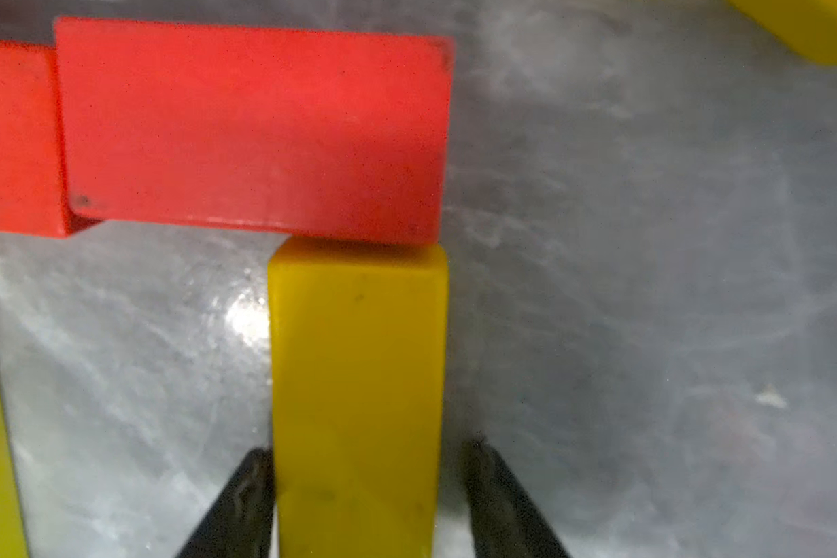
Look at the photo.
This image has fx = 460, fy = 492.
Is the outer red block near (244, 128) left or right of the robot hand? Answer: left
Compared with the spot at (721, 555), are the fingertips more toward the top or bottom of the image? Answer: top
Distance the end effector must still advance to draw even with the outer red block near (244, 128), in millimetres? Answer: about 5 millimetres
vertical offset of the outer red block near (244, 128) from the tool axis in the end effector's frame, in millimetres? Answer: up 68 millimetres
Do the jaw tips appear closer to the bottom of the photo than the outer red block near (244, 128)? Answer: yes
